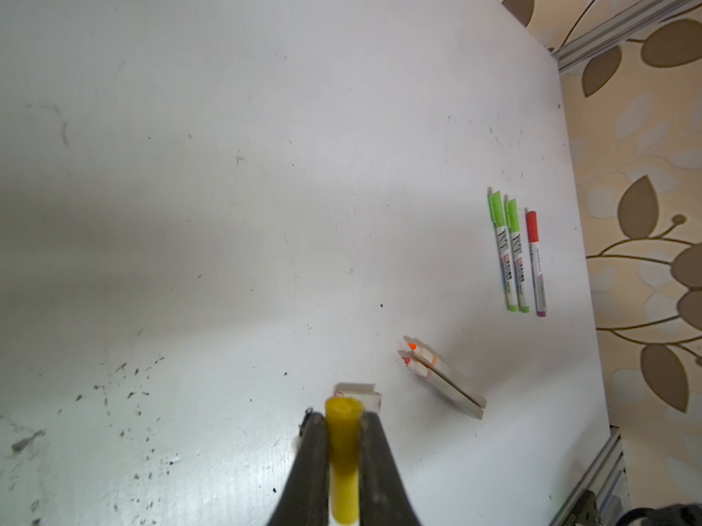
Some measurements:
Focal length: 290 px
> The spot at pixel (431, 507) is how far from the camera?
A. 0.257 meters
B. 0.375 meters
A.
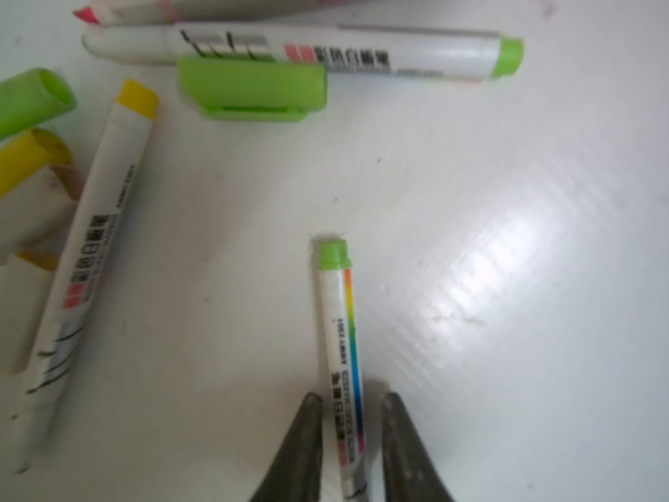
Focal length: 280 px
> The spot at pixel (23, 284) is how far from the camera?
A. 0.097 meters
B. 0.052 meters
A.
